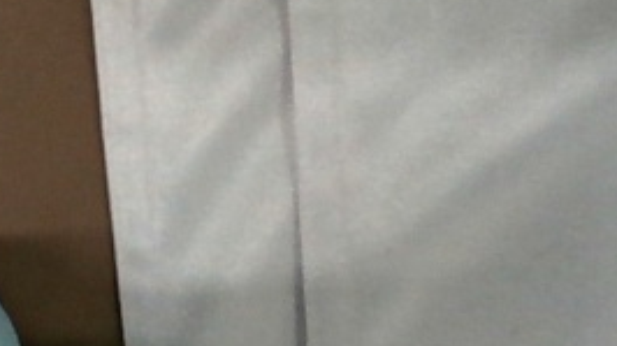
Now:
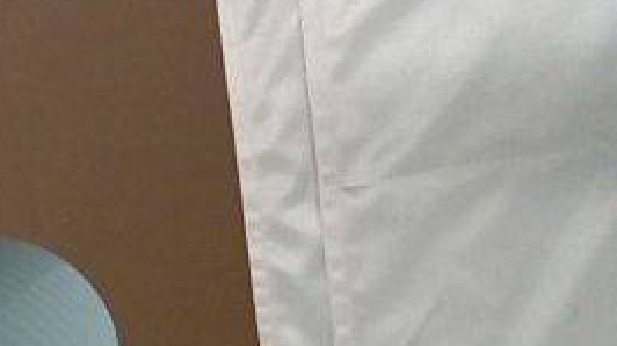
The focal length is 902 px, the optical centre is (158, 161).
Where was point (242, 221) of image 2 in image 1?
out of view
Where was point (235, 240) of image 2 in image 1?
out of view
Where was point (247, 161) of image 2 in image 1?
out of view
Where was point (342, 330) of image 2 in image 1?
out of view
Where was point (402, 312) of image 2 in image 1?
out of view
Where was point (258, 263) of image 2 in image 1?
out of view
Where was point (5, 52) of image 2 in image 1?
out of view
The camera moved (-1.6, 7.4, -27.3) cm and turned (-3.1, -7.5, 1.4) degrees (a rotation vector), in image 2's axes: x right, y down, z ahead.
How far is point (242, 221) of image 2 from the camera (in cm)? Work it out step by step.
Match in image 1: out of view, so can't triangulate
Estimated depth ≈ 51.4 cm
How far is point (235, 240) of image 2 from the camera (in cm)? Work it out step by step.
Match in image 1: out of view, so can't triangulate
Estimated depth ≈ 51.8 cm
